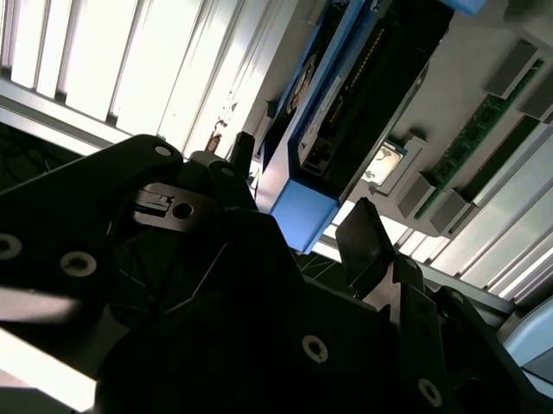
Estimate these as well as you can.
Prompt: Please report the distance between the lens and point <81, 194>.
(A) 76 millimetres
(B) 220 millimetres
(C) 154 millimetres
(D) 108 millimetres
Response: (A) 76 millimetres

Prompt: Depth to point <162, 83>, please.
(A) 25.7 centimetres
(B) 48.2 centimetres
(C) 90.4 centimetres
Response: (A) 25.7 centimetres

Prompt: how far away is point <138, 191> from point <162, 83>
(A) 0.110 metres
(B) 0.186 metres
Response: (B) 0.186 metres

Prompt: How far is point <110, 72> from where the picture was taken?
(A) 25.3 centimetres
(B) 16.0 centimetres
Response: (A) 25.3 centimetres

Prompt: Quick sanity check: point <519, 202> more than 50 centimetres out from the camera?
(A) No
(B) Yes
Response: (A) No

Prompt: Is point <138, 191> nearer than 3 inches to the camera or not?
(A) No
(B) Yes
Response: (A) No

